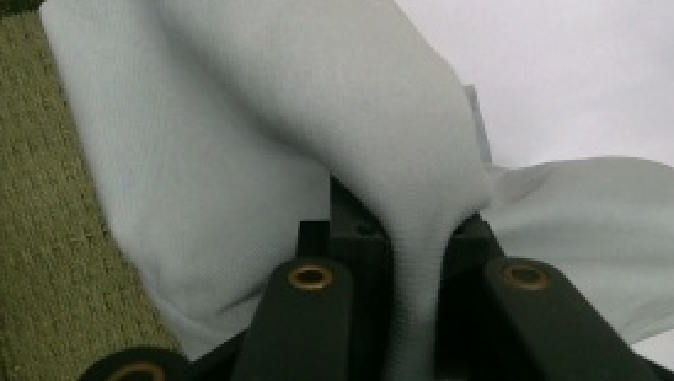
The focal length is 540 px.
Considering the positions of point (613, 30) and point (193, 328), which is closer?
point (193, 328)

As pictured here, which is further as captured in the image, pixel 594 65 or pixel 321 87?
pixel 594 65

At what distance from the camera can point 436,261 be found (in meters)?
0.086

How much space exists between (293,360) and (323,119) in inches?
1.89

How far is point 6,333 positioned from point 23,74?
0.600ft

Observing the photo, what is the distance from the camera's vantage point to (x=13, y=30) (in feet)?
1.243

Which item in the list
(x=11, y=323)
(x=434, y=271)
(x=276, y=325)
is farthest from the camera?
(x=11, y=323)

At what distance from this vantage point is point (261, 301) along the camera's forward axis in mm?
70

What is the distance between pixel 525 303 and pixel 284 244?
7.4 centimetres

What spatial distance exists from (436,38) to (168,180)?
0.316 metres

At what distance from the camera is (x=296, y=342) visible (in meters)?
0.062

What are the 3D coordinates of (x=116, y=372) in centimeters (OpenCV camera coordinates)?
(-2.5, 2.0, 6.0)

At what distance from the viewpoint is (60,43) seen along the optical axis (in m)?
0.149

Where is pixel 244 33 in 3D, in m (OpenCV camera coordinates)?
(-0.020, -0.035, 0.116)

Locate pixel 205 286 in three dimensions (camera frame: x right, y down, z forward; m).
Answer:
(-0.035, 0.025, 0.142)

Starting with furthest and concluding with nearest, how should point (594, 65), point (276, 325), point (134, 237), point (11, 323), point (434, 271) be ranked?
point (594, 65), point (11, 323), point (134, 237), point (434, 271), point (276, 325)

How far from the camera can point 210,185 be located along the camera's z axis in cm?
14.3

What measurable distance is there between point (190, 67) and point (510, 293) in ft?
0.329

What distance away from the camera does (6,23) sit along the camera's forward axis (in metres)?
0.379

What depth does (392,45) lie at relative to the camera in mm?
109

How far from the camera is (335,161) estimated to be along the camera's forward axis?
9.5 cm
